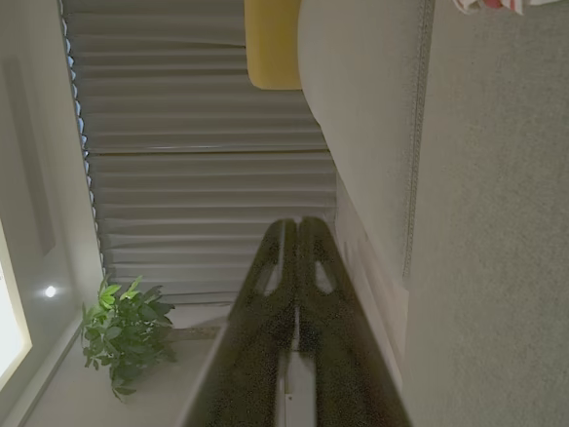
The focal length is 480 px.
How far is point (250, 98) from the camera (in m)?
3.641
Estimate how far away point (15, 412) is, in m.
3.165
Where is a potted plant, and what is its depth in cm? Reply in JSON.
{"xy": [125, 332], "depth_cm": 333.4}
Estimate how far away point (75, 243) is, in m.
4.038
